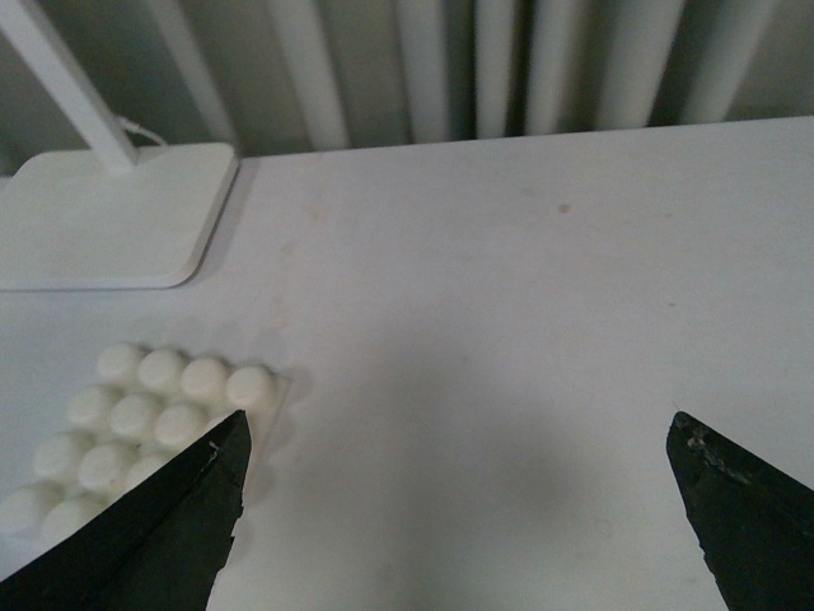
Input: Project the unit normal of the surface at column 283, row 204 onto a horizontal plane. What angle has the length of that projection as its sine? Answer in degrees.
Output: 0°.
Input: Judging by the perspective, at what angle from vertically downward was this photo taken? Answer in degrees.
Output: 40°.
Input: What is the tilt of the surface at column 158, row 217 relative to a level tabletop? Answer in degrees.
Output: 2°.
